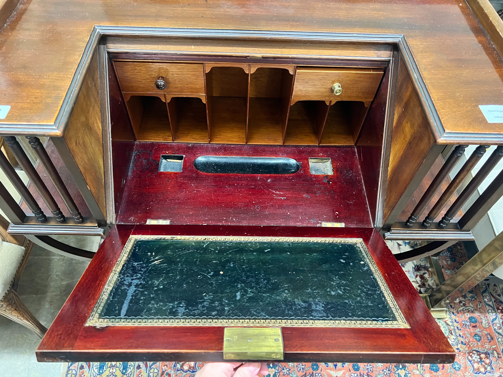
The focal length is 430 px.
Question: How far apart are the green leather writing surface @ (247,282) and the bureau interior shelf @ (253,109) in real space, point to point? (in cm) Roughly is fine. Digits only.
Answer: 42

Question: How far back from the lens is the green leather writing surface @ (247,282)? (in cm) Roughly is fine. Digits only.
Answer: 62

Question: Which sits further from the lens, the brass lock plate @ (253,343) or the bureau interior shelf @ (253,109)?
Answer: bureau interior shelf

